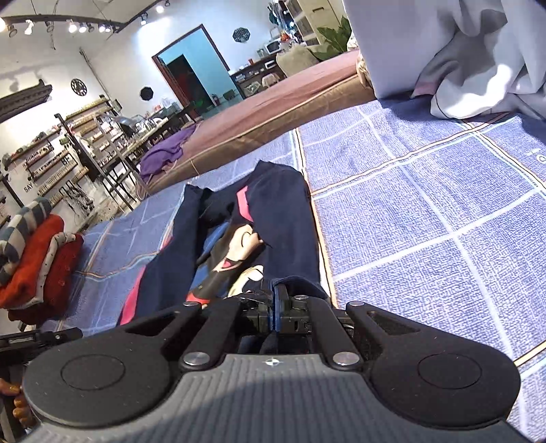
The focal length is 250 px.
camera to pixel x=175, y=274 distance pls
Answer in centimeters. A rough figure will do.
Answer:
Pixel x=175, y=274 appears at a camera distance of 37 cm.
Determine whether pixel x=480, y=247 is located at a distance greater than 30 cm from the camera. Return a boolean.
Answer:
false
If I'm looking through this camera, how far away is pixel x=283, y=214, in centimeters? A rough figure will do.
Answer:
Pixel x=283, y=214 lies at roughly 35 cm from the camera.
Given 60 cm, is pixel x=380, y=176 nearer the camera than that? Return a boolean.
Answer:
true
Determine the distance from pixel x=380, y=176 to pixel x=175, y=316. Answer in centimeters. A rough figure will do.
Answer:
Measured in 3D, the distance from pixel x=380, y=176 to pixel x=175, y=316 is 35 cm.
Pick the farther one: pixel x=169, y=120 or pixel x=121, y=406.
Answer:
As for pixel x=169, y=120 and pixel x=121, y=406, the farther away is pixel x=169, y=120.
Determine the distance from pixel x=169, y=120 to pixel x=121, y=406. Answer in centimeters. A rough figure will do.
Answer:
The real-world distance between pixel x=169, y=120 and pixel x=121, y=406 is approximately 393 cm.
